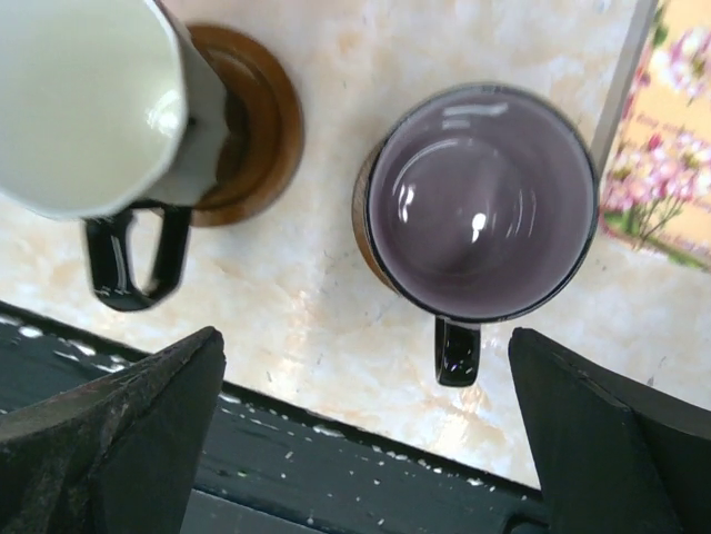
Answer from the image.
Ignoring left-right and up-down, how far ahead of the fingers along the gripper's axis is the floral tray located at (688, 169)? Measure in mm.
132
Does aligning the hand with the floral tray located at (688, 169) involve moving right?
yes
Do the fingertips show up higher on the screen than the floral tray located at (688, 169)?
no
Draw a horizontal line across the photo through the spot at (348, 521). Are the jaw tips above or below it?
above
